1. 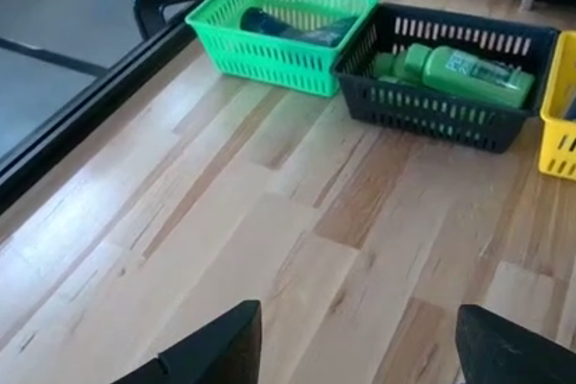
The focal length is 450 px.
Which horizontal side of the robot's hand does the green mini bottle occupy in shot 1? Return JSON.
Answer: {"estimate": "right"}
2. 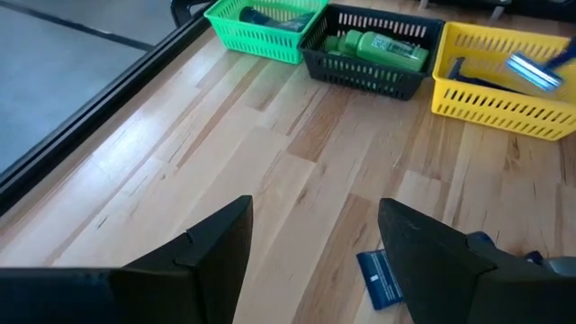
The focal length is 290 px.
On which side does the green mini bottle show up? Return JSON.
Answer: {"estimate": "right"}
